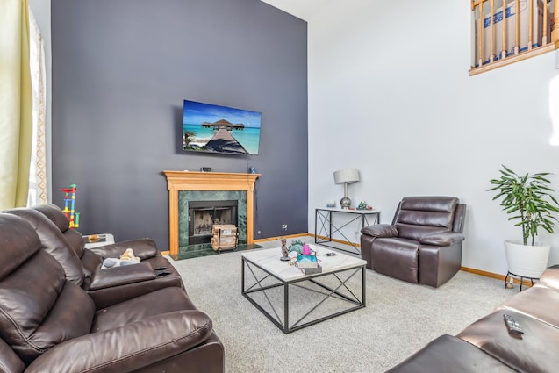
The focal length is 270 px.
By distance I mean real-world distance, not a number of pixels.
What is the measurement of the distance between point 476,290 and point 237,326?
249cm

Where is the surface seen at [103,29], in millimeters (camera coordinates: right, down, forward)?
(-2520, -2243, 3905)

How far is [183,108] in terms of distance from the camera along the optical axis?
14.2 feet

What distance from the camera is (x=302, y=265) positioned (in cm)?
218

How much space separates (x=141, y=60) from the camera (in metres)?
4.19

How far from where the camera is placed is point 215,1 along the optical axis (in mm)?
4831

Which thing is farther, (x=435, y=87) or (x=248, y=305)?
(x=435, y=87)

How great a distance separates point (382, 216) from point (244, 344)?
3.25m

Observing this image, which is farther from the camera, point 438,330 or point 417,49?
point 417,49

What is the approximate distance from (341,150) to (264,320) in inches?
144

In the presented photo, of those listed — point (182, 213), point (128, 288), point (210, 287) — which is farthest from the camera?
point (182, 213)

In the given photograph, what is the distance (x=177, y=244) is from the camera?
14.4 ft

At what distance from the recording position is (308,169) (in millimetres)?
5940

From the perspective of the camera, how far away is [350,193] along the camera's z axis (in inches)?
196

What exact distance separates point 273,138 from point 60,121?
3.33 m

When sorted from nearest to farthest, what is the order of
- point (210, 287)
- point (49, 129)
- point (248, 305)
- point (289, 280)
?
point (289, 280) < point (248, 305) < point (210, 287) < point (49, 129)

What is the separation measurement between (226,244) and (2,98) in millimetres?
3264

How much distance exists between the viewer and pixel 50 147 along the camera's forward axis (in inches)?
139

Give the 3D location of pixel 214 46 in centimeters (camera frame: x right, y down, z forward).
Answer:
(-115, -248, 483)

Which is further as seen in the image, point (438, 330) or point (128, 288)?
point (438, 330)

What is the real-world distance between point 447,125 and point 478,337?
316 cm

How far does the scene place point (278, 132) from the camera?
5524 millimetres

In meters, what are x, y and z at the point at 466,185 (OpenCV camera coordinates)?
(2.38, -0.01, 3.47)
